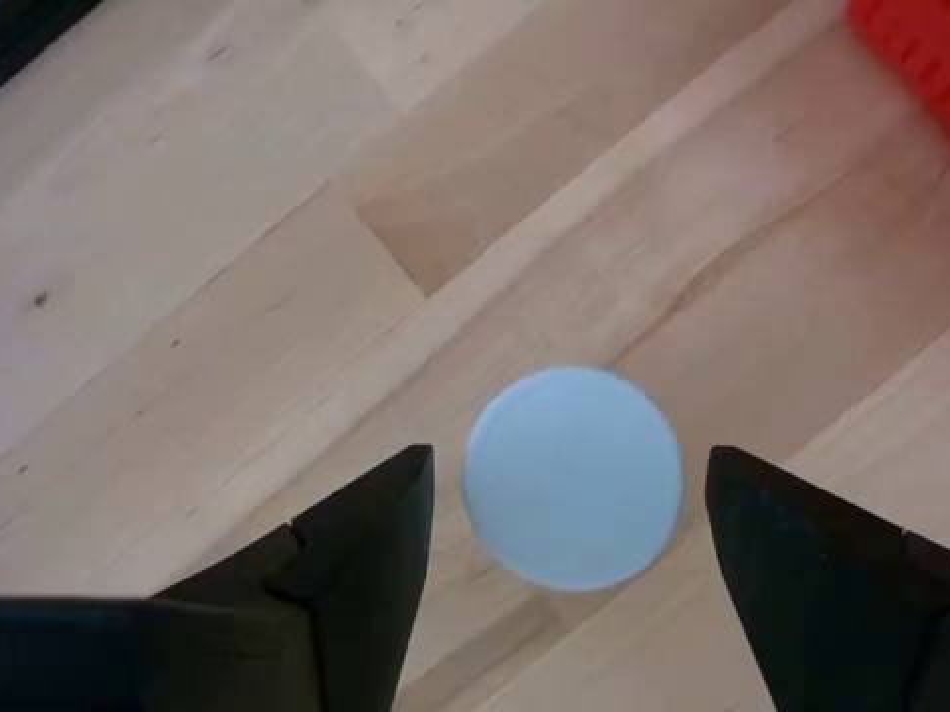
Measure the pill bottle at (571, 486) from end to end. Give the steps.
Physical size ≈ 3.4 cm
Endpoints: (571, 366), (571, 592)
Size in pixels = 592 - 366 = 226 px
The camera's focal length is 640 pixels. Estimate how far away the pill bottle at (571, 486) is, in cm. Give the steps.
Distance = focal length * physical size / size in pixels = 640 * 3.4 / 226 = 9.6 cm
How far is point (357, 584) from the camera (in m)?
0.069
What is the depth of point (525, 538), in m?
0.097
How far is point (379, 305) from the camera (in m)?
0.175
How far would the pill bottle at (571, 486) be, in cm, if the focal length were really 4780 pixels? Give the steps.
Distance = focal length * physical size / size in pixels = 4780 * 3.4 / 226 = 71.9 cm
